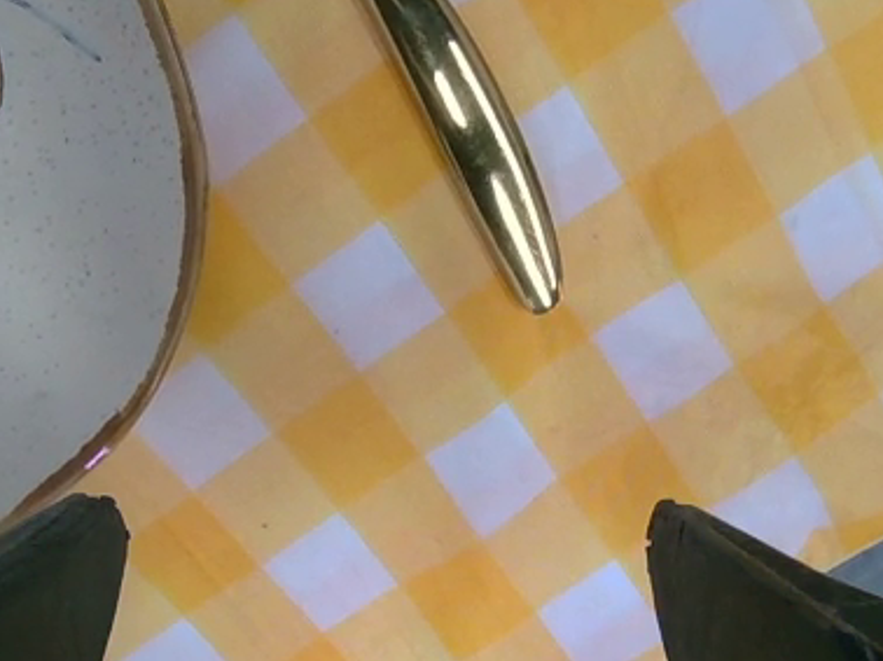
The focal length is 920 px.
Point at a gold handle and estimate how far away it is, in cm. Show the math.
Location: (456, 89)
Opposite edges: (412, 82), (476, 49)
Size in pixels = sqrt((476 - 412)^2 + (82 - 49)^2) = 72 px
True size: about 1.5 cm
Distance from the camera = focal length * true size / size in pixels = 920 * 1.5 / 72 = 19.2 cm
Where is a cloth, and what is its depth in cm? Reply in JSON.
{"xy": [846, 307], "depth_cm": 21.7}
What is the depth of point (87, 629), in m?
0.134
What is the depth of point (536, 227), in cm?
20.6
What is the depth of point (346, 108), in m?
0.195
